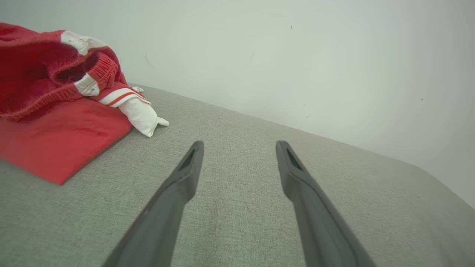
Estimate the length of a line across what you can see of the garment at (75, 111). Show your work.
True size ≈ 13.4 cm
Edge pixels: (75, 33), (75, 172)
Size in pixels = 172 - 33 = 139 px
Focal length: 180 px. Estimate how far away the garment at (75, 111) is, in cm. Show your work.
Depth = focal length × true size / size in pixels = 180 × 13.4 / 139 = 17.4 cm
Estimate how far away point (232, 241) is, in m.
0.17
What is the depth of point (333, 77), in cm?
57.2
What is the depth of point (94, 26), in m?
0.50
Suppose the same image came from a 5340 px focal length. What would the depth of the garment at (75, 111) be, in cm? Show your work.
Depth = focal length × true size / size in pixels = 5340 × 13.4 / 139 = 514.8 cm
